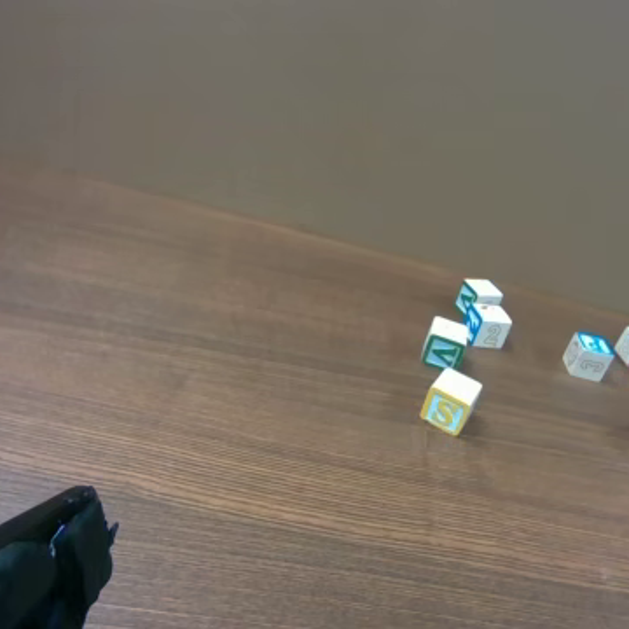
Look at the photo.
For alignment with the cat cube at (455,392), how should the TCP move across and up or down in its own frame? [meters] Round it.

0.05 m to the right, 0.14 m down

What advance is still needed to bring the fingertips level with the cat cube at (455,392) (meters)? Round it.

0.25 m

